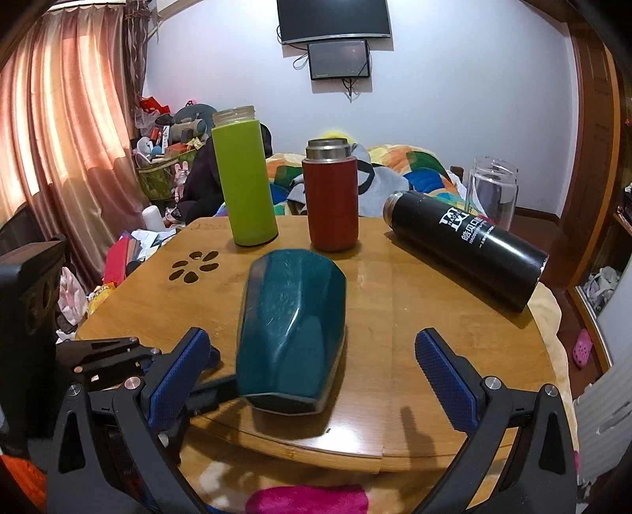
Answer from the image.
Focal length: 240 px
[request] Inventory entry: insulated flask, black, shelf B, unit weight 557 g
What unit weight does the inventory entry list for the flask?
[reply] 557 g
[request] distance camera the teal faceted cup at (x=292, y=332)
No need to be exact. Answer in a sentence.
[reply] The teal faceted cup at (x=292, y=332) sits 117 millimetres from the camera.
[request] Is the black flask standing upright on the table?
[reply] No, it's lying on its side.
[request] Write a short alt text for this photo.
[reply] A robot gripper faces several bottles and a teal container on a wooden table in a cluttered room.
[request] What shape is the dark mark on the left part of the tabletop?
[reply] A paw print
[request] Which is more close to camera, the wooden table at (x=372, y=349) or the black flask at (x=466, y=249)? Answer in a sentence.
[reply] Between the wooden table at (x=372, y=349) and the black flask at (x=466, y=249), the one more in the foreground is the wooden table.
